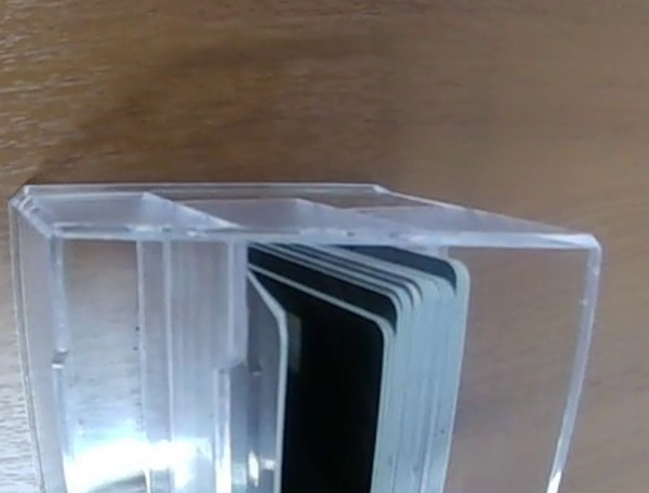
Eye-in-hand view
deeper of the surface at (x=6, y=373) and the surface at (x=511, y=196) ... The surface at (x=511, y=196).
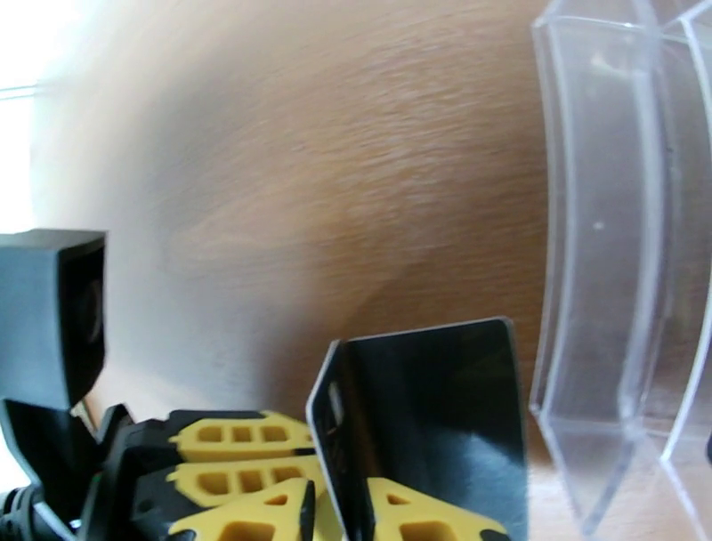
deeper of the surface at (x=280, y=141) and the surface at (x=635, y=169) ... The surface at (x=280, y=141).
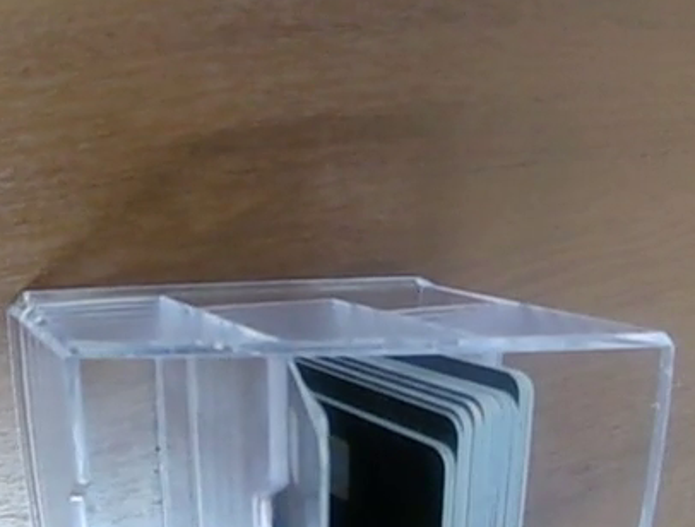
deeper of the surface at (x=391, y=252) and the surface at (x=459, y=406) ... The surface at (x=391, y=252).
